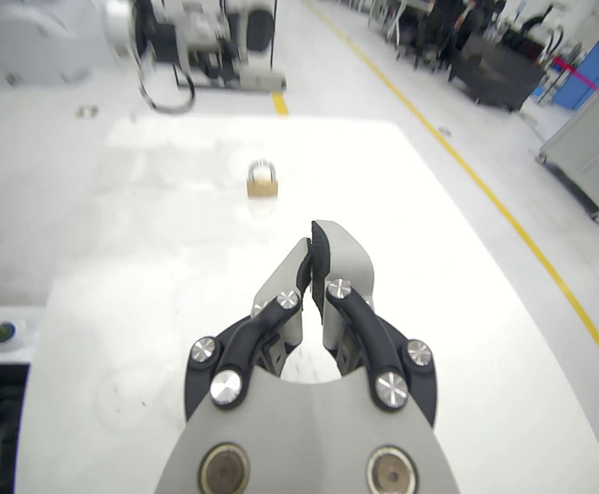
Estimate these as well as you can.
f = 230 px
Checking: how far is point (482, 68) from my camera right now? approximately 265.6 cm
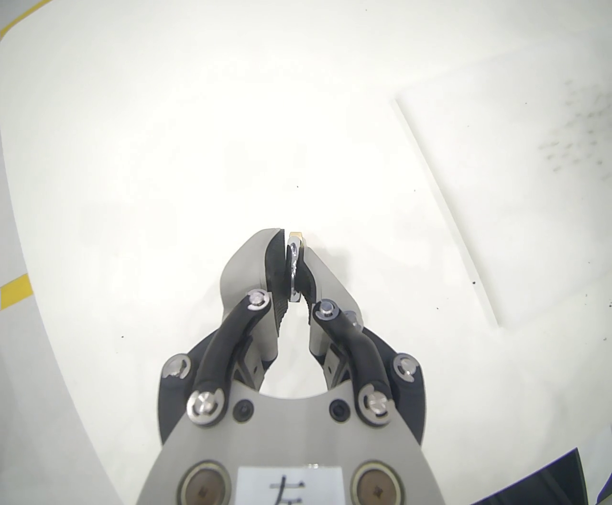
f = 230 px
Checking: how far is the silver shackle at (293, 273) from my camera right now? approximately 11.5 cm
